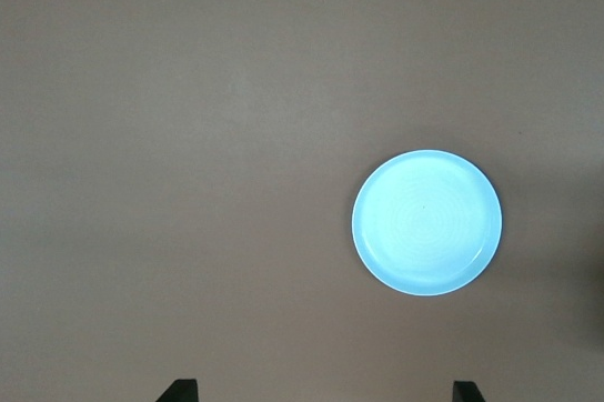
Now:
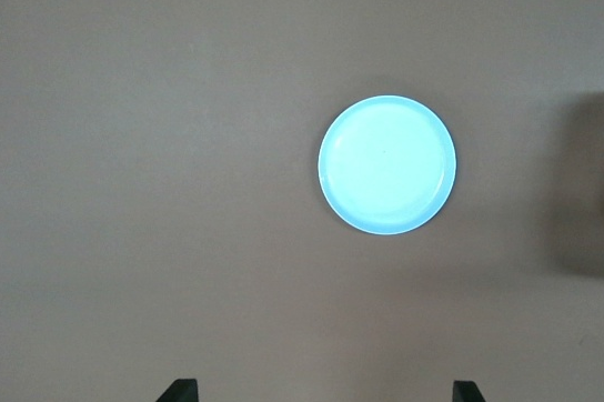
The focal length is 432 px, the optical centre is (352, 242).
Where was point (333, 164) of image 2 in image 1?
[368, 217]
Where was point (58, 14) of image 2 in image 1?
[101, 49]
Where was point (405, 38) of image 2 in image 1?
[456, 86]
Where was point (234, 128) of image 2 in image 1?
[268, 171]
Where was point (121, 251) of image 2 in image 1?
[150, 285]
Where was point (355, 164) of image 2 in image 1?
[392, 218]
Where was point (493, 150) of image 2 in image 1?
[545, 212]
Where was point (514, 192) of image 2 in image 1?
[566, 259]
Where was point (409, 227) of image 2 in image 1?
[444, 289]
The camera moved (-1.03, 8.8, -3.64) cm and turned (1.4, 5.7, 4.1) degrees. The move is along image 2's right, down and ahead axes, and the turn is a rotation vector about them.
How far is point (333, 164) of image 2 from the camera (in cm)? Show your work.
Same point in image 1: (368, 217)
Lens distortion: small
With the camera's turn undone = (368, 217) rotated by (-1.4, -5.7, -4.1) degrees = (324, 228)
Disparity in y = 228 - 164 = 64 px
Pixels from centre = 228 - 242 = -14 px
Depth = (focal length * move down - pixels from centre * move ahead) / disparity = (432 * 8.8 - (-14) * (-3.64)) / 64 = (3801.6 - 50.96) / 64 = 3750.64 / 64 = 58.6 cm
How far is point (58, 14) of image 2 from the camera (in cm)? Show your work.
Same point in image 1: (101, 49)
Lens distortion: small
With the camera's turn undone = (101, 49) rotated by (-1.4, -5.7, -4.1) degrees = (29, 70)
Disparity in y = 70 - 14 = 56 px
Pixels from centre = 70 - 242 = -172 px
Depth = (focal length * move down - pixels from centre * move ahead) / disparity = (432 * 8.8 - (-172) * (-3.64)) / 56 = (3801.6 - 626.08) / 56 = 3175.52 / 56 = 56.7 cm
